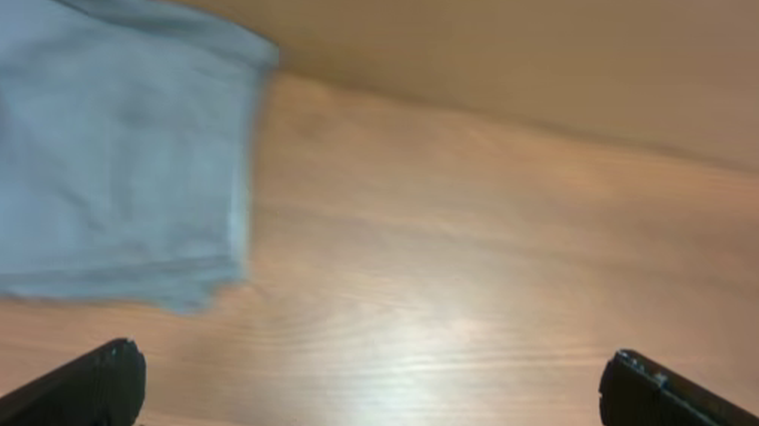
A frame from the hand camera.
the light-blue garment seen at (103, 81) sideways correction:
Left: 0.248 metres
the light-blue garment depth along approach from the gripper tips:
0.367 metres
